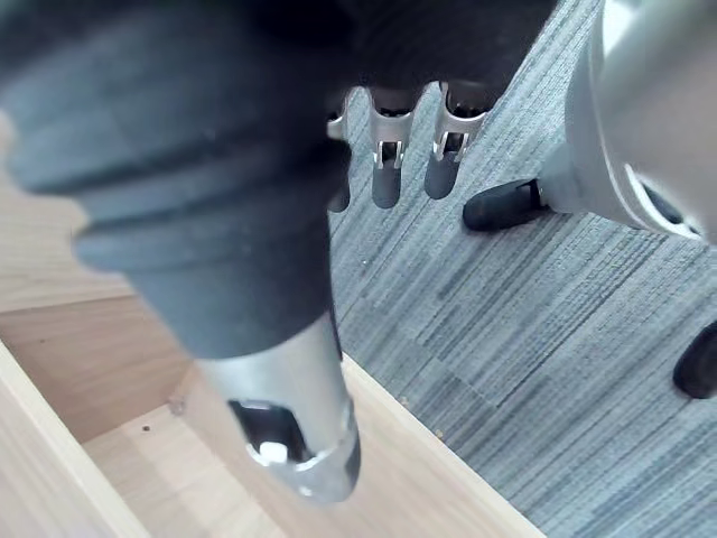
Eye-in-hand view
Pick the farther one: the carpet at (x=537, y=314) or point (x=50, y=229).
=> the carpet at (x=537, y=314)
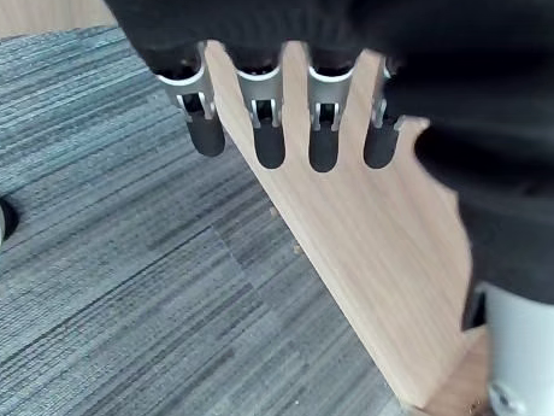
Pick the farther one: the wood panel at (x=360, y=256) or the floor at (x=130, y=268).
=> the wood panel
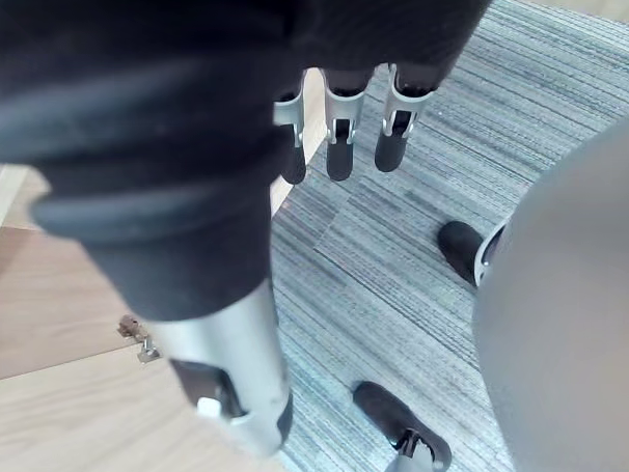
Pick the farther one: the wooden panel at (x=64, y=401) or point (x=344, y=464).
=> point (x=344, y=464)
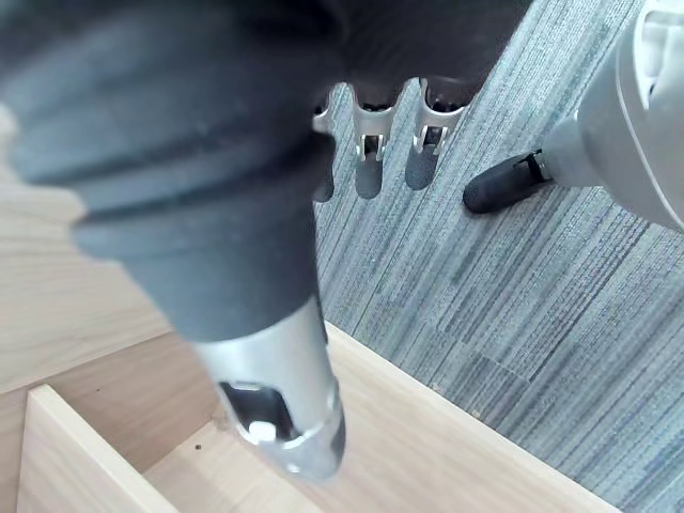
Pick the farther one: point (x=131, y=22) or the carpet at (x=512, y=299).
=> the carpet at (x=512, y=299)
